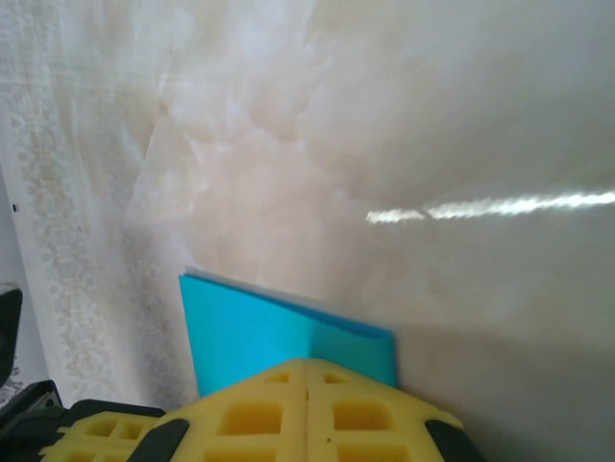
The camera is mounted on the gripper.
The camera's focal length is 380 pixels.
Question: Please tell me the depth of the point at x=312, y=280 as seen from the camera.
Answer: 3.5 inches

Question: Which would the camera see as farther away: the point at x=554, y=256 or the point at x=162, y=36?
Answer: the point at x=162, y=36

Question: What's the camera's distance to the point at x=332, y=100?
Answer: 3.0 inches

